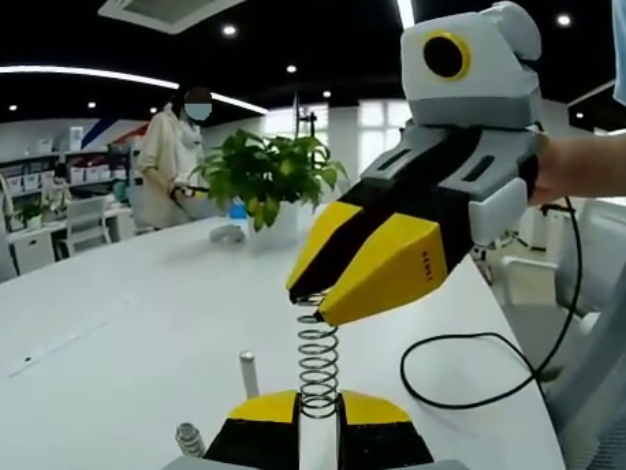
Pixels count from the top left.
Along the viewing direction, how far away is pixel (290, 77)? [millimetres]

4678 mm

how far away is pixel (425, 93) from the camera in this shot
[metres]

0.140 m

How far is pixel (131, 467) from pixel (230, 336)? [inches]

8.5 in

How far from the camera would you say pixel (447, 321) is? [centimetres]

35.4 cm

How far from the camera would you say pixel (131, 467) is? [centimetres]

12.8 cm

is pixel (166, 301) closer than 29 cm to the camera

No

